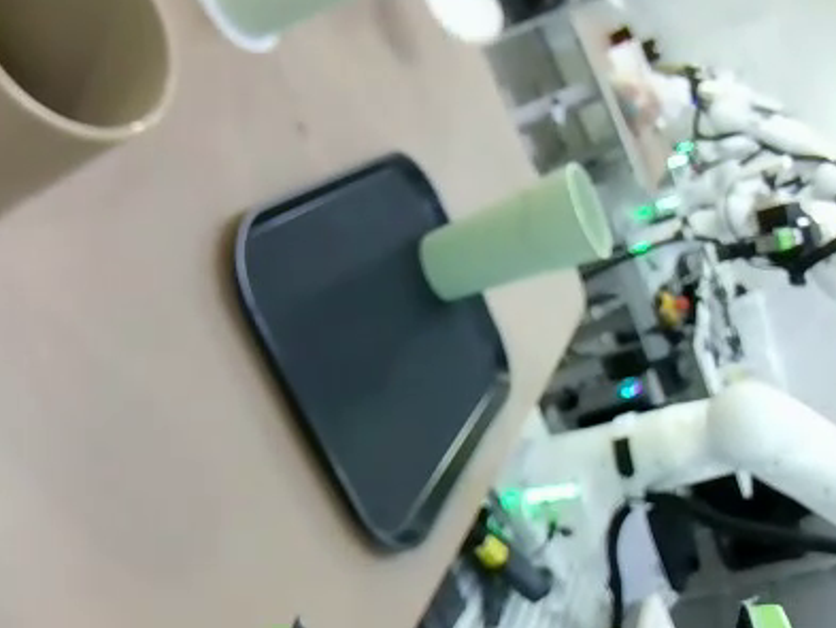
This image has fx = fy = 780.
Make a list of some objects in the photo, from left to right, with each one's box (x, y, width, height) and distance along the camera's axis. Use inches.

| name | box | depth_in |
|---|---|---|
| black tray | [234, 155, 277, 396] | 24.1 |
| light green cup | [419, 164, 194, 136] | 25.1 |

